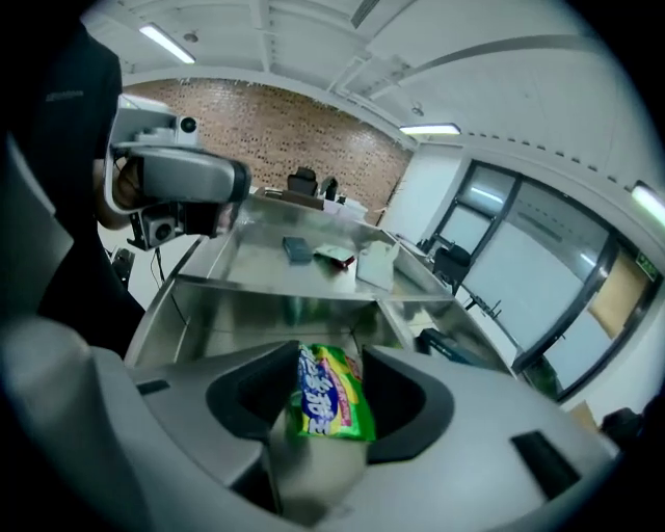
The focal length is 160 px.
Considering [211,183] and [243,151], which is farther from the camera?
[243,151]

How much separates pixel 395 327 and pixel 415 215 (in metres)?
3.373

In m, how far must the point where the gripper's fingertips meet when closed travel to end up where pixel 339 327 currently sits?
0.121

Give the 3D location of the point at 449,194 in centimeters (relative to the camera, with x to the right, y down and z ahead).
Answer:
(212.5, -124.8, 230.8)

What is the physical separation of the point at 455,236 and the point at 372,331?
3090 millimetres

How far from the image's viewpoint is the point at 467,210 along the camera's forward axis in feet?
7.000

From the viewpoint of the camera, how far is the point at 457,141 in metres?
1.854

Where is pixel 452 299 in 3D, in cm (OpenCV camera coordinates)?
(25.1, 7.5, 27.5)

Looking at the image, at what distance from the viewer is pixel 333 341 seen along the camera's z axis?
0.693 ft

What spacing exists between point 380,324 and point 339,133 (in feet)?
11.807

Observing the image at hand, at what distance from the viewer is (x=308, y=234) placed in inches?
19.44

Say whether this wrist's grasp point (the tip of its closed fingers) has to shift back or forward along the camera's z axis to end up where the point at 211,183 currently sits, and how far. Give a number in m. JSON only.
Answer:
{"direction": "back", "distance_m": 0.038}

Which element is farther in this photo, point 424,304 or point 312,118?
point 312,118

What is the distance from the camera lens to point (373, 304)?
0.197m

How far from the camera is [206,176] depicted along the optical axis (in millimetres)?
64

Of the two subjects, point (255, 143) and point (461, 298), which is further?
point (255, 143)

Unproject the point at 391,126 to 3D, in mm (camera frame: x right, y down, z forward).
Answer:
(1232, -2850, 2510)

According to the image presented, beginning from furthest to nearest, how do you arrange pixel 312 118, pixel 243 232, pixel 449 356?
pixel 312 118 > pixel 243 232 > pixel 449 356

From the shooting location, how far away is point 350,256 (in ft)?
1.310

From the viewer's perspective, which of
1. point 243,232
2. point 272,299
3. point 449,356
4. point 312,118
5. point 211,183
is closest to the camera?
point 211,183

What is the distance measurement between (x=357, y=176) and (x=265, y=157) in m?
1.980

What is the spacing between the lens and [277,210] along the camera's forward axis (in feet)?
1.416

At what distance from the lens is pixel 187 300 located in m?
0.127

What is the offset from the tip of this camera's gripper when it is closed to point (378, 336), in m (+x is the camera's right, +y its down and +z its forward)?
(0.066, 0.037, 0.074)

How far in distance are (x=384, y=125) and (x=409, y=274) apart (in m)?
3.619

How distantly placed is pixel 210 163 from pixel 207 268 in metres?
0.207

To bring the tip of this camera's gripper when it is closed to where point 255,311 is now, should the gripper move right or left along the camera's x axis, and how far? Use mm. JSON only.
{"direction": "left", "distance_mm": 76}
